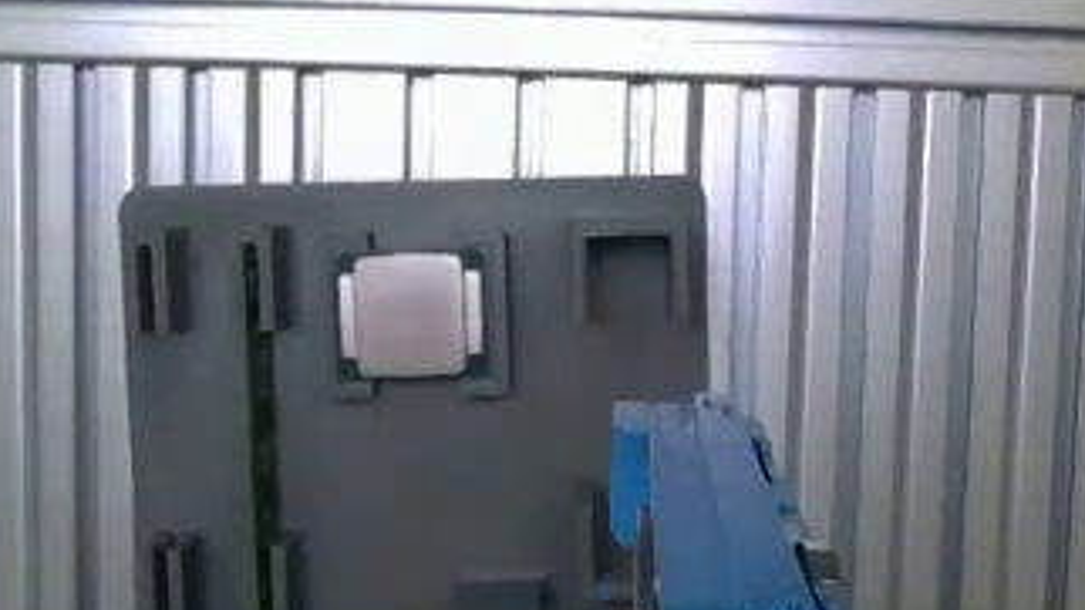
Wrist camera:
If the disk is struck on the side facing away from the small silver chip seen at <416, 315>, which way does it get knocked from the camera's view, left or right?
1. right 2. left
2. left
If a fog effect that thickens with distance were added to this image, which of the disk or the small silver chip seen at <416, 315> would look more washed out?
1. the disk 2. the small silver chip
2. the small silver chip
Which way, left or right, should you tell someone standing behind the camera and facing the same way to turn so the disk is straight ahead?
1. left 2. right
2. right
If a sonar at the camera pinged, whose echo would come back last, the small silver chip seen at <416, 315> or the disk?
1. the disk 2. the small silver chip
2. the small silver chip
